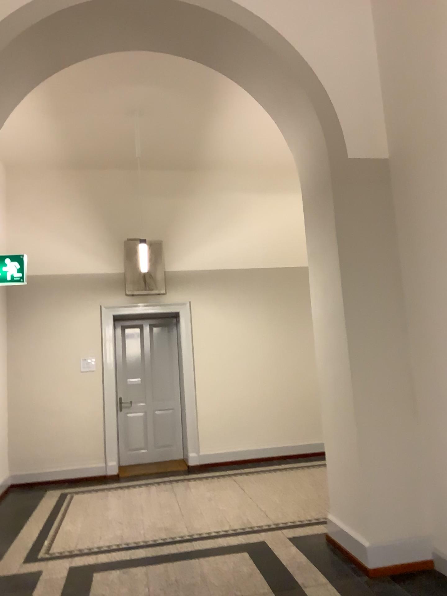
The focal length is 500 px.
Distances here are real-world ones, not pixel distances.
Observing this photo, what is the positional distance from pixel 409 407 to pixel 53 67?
383 centimetres

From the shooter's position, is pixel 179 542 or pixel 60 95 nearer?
pixel 179 542

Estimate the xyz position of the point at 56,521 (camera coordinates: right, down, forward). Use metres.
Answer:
(-1.66, 2.22, 4.90)

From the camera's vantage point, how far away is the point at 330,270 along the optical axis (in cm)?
383

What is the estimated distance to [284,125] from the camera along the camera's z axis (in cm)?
435

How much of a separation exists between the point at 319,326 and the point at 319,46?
2227mm

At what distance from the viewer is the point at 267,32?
152 inches

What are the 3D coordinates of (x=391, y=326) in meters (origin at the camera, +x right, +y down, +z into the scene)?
(1.24, 0.22, 3.72)

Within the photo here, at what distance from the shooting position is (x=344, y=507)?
3863mm

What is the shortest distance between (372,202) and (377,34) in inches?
54.7

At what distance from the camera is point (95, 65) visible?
15.6 ft

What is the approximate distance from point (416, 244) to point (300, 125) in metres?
1.40

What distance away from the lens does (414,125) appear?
3.53 meters

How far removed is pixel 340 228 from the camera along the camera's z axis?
12.4 feet

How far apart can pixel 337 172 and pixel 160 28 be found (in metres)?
1.88

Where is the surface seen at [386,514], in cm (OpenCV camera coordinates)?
(114, 154, 352)

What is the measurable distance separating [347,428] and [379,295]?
1.05 meters

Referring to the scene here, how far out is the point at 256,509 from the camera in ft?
16.3

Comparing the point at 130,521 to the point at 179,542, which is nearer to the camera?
the point at 179,542

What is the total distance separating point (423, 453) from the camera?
3.62 meters
